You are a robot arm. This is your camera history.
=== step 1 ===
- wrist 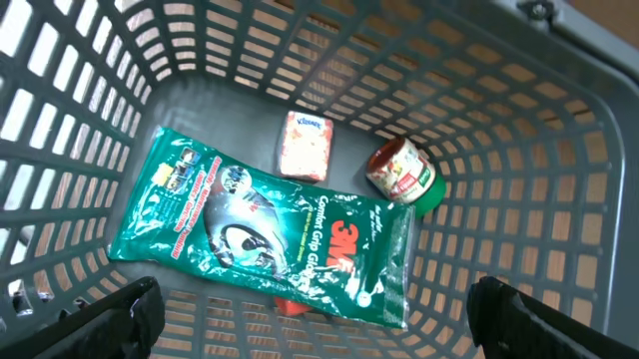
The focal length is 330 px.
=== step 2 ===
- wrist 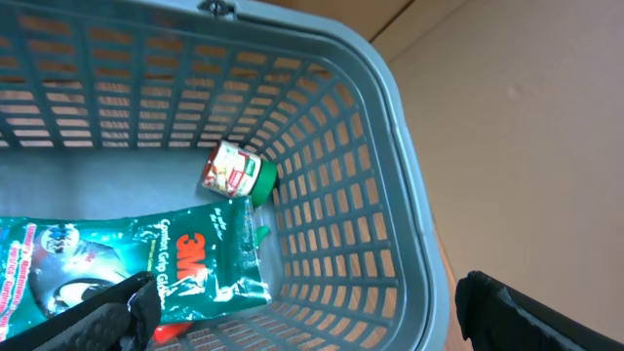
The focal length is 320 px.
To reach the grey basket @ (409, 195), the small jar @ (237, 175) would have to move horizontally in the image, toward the right.
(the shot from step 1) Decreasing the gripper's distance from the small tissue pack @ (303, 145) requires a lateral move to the left.
